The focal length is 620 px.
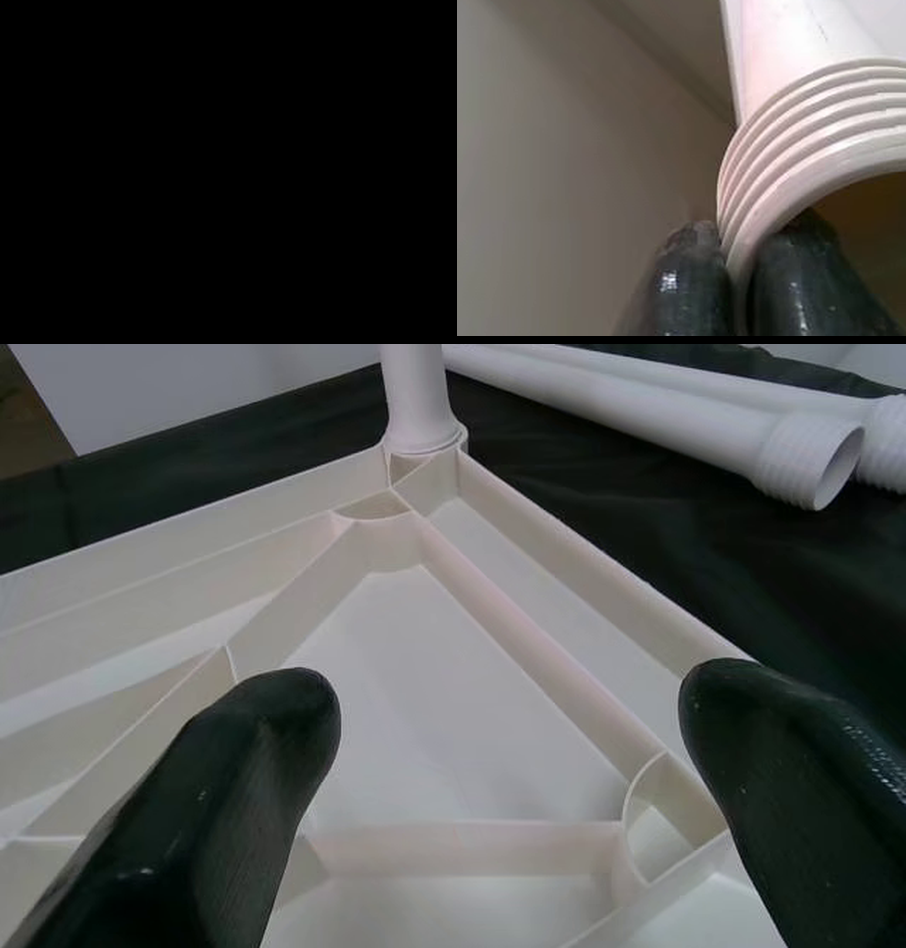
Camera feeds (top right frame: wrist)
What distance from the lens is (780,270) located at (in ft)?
0.23

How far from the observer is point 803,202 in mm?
78

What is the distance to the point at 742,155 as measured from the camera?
0.307 ft

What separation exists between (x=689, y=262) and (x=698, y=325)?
0.037ft

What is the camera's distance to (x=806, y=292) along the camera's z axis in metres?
0.07

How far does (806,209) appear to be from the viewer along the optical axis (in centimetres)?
8.3

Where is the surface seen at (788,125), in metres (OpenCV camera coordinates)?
(0.015, -0.006, 0.089)

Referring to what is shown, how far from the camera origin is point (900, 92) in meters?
0.09

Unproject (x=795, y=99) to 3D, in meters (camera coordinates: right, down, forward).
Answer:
(0.017, -0.010, 0.091)

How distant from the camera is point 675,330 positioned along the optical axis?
0.07m

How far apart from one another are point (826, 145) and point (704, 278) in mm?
25

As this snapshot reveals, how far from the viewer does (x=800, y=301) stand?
0.07 meters

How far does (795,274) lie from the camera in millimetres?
70

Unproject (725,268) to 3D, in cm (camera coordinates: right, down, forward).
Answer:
(0.6, 1.3, 7.9)
